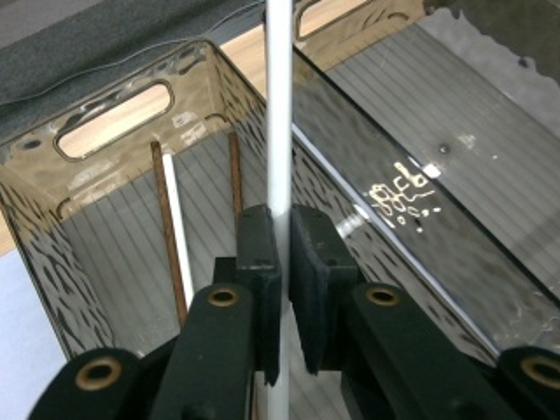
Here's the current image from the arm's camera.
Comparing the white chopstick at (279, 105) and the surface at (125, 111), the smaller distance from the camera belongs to the white chopstick at (279, 105).
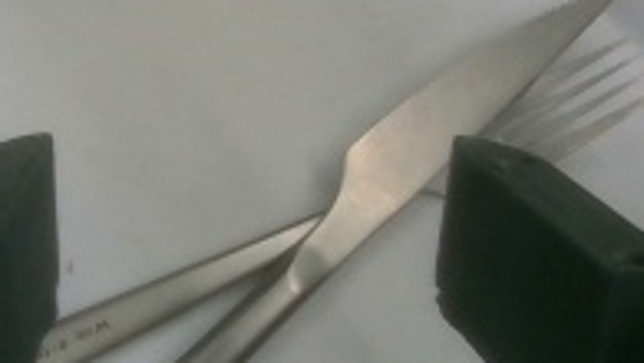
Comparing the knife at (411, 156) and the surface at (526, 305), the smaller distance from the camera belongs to the surface at (526, 305).
